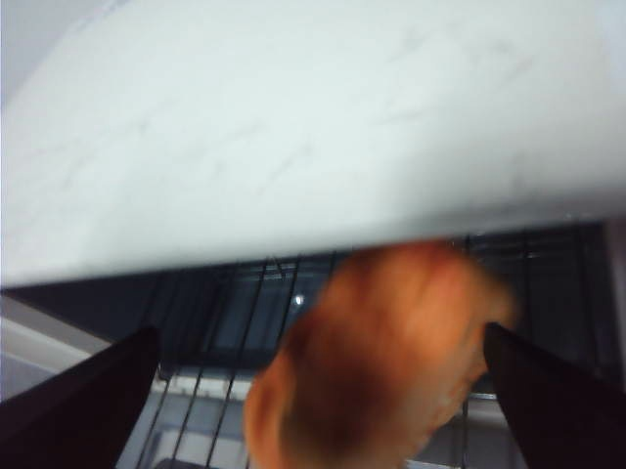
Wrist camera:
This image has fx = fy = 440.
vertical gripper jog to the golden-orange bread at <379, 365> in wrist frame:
down 0.3 centimeters
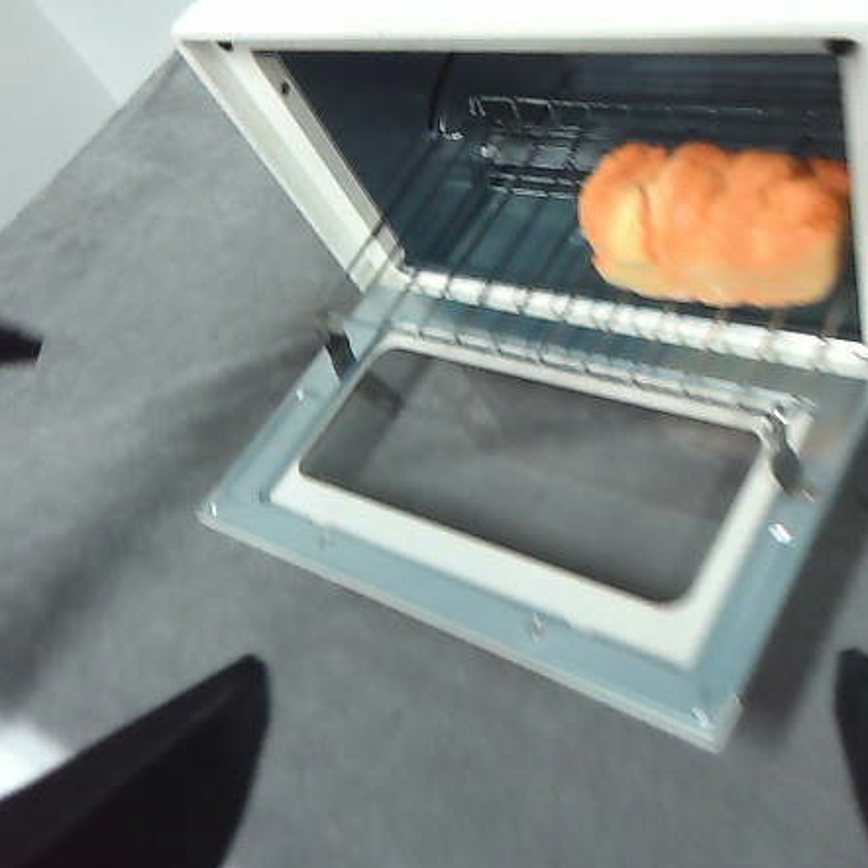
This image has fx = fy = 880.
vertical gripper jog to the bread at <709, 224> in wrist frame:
up 3.7 centimeters
